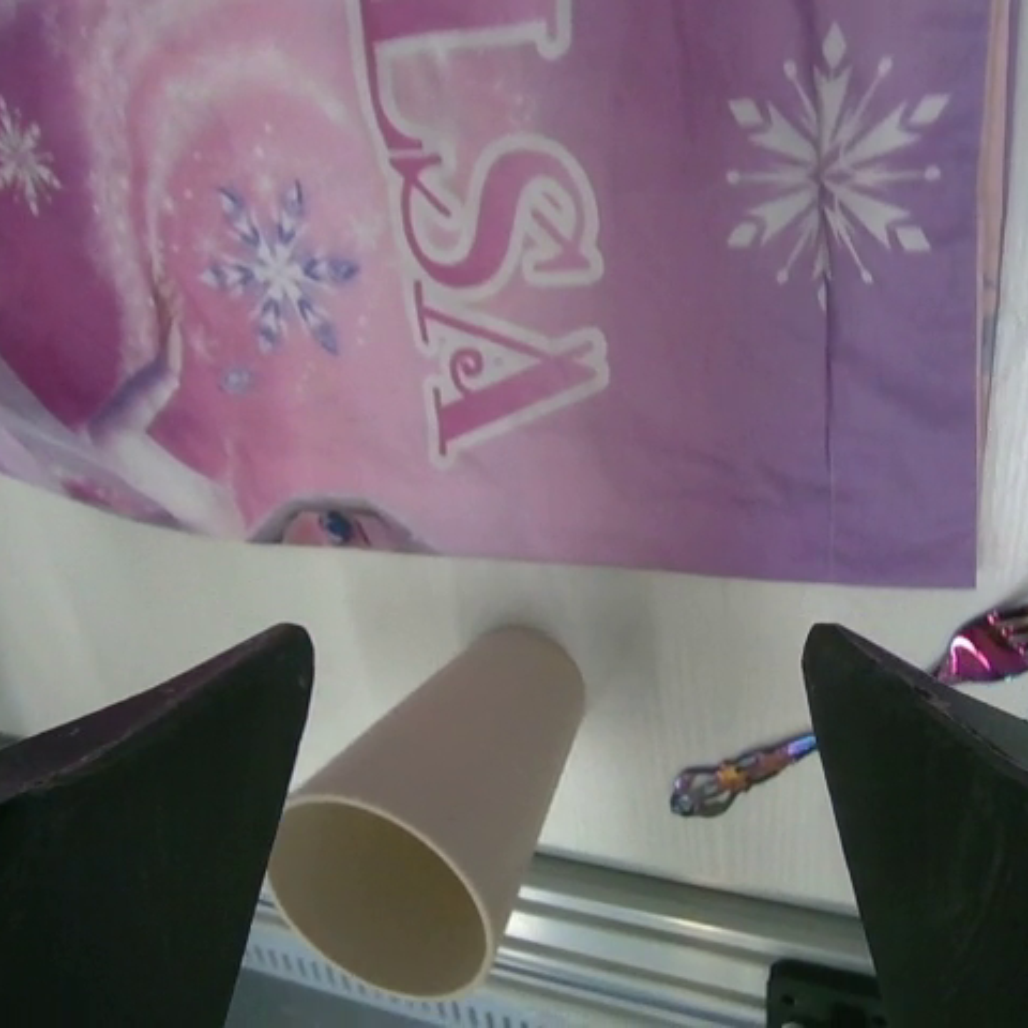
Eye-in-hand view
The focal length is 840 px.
1. From this photo, how wide is the beige cup at [459, 759] in cm? Number only.
7.5
2. How long is the beige cup at [459, 759] from one end to the other in cm? Number only.
13.6
3. From the camera, how far is the fork at [1011, 641] in cm? Number only.
29.0
4. The beige cup at [459, 759] — depth in cm? Number only.
28.2
